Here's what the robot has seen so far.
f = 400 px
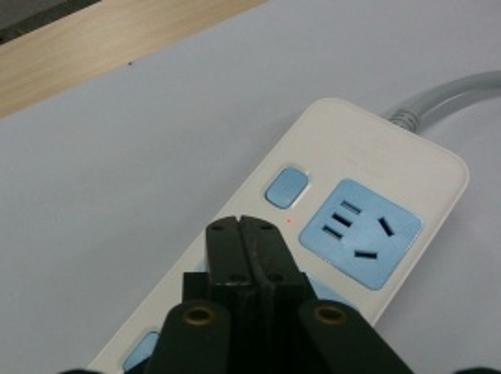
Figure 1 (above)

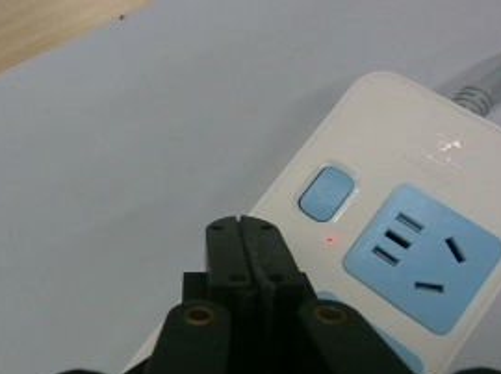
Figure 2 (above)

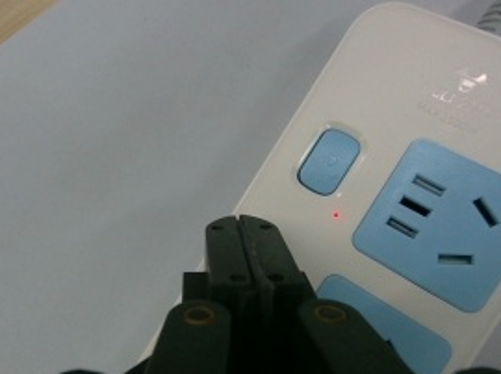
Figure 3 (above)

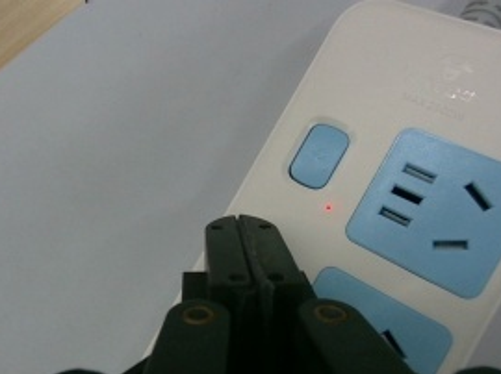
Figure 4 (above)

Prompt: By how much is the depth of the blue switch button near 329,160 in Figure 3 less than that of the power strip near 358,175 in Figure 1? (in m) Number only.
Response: 0.048

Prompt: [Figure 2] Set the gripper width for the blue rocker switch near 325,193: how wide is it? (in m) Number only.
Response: 0.011

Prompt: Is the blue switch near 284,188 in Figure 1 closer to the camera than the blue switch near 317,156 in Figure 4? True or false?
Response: false

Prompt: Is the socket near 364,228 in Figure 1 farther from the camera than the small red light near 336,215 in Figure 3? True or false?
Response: true

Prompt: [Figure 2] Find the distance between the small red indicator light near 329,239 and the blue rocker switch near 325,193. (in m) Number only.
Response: 0.015

